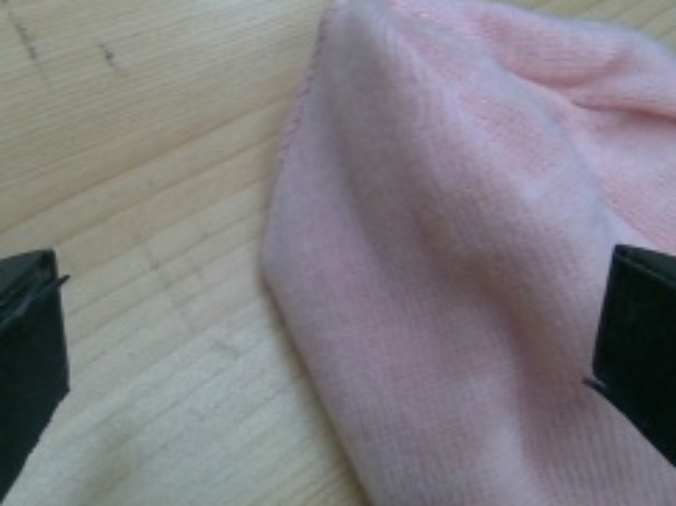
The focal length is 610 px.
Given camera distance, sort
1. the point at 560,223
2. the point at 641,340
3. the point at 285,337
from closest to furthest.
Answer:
the point at 641,340 → the point at 560,223 → the point at 285,337

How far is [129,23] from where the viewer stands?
7.61 inches

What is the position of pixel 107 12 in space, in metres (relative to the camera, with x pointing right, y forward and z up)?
(-0.078, 0.193, 0.081)

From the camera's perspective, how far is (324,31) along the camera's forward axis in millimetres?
181

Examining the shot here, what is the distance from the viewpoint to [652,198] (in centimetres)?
19.6

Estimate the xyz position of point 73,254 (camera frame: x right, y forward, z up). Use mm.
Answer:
(-70, 153, 0)

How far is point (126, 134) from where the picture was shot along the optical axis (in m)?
0.173

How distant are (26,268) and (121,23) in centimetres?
13.9

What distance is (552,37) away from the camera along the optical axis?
199 millimetres

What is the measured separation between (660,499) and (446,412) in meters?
0.043

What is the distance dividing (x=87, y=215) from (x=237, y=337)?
0.177 ft

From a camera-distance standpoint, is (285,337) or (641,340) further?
(285,337)

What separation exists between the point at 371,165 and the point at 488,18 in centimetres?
7.5

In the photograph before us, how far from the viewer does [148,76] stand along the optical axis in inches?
7.29

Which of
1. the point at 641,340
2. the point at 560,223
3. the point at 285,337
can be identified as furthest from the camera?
the point at 285,337

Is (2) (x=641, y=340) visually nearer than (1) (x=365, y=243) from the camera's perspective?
Yes

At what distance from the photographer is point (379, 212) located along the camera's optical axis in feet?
0.522

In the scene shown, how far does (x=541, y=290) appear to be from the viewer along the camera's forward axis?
12.7cm

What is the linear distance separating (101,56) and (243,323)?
0.100 meters

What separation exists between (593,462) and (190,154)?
0.418 feet

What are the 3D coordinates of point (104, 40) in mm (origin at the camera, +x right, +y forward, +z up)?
(-76, 188, 70)

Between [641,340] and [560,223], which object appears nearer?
[641,340]

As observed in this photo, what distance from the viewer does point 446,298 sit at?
0.495 feet
